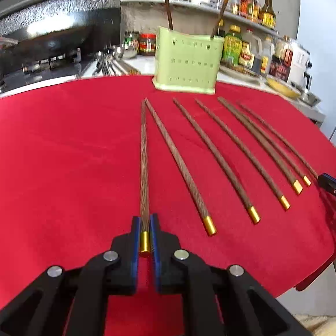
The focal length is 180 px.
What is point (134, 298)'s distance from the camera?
0.312 ft

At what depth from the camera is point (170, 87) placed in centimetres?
35.6

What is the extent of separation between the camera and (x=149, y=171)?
0.180 metres

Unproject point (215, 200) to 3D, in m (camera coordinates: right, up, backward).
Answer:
(0.047, -0.030, -0.166)

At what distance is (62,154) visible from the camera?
183 millimetres

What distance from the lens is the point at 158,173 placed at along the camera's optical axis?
0.179 m

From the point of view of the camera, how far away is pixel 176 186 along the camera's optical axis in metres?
0.171

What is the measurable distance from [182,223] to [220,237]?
3.5 cm

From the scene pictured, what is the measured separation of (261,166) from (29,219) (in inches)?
10.35

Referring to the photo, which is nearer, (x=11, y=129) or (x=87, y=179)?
(x=87, y=179)

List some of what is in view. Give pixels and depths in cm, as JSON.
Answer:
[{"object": "wok", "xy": [48, 42], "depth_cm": 35.1}, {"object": "red cloth", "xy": [43, 171], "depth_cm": 15.9}, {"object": "green perforated utensil holder", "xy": [187, 65], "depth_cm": 32.6}]

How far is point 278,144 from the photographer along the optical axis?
267 mm

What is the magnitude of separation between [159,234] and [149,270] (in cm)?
4.4

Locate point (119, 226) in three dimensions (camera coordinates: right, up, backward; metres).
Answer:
(-0.038, -0.047, -0.133)

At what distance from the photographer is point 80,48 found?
0.506 metres

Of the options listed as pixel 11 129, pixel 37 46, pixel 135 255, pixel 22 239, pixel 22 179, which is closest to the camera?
pixel 135 255

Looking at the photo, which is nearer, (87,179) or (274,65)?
(87,179)

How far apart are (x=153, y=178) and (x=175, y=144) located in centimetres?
6.3
